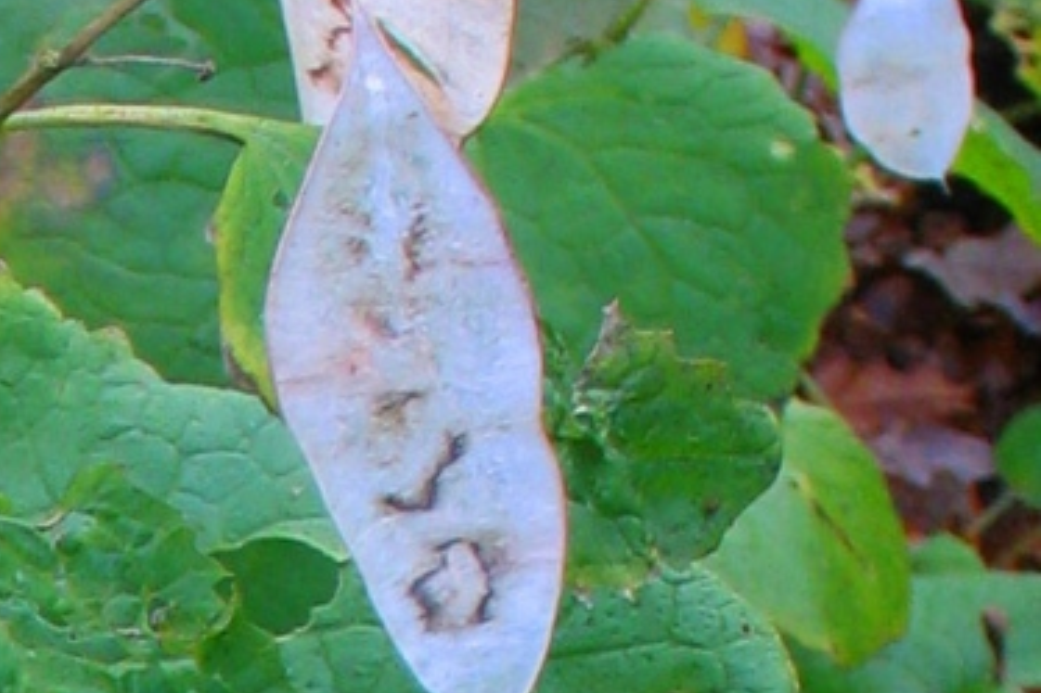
| the oval seed pod at x=421, y=393 distance to camera (cm) | 23.6 |
